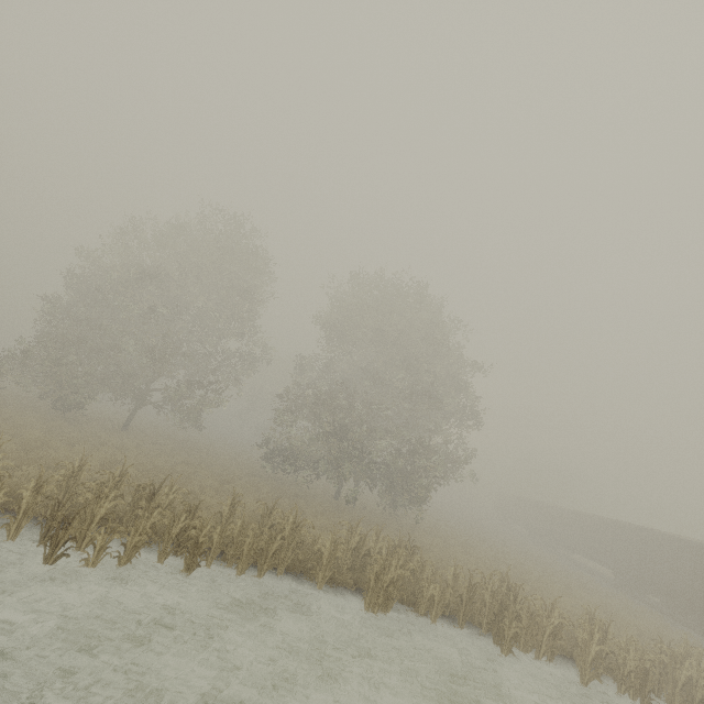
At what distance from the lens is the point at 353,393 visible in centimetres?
2462

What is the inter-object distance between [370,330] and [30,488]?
21.1m

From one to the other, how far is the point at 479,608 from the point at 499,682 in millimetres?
2383

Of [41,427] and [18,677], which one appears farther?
[41,427]

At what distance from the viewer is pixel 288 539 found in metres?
11.1

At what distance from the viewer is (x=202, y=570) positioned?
32.3 feet

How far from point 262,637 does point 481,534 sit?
33115 mm

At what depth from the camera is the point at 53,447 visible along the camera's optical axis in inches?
601

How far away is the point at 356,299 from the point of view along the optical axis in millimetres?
25891

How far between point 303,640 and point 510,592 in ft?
24.2

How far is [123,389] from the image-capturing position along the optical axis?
26047mm

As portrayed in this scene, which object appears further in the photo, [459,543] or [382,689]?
[459,543]

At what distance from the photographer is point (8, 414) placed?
17.8 metres

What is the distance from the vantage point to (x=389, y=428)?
24.6 m

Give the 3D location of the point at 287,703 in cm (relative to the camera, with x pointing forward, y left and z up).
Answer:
(648, 118, -647)

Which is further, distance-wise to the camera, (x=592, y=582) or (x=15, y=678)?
(x=592, y=582)

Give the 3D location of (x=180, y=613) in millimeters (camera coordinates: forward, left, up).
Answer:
(7863, 3821, -5836)

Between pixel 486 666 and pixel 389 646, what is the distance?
10.1ft

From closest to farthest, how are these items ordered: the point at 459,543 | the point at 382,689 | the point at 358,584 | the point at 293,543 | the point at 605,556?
1. the point at 382,689
2. the point at 293,543
3. the point at 358,584
4. the point at 459,543
5. the point at 605,556

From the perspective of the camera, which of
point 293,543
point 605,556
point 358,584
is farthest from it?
point 605,556

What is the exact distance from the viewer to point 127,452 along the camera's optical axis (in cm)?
1884
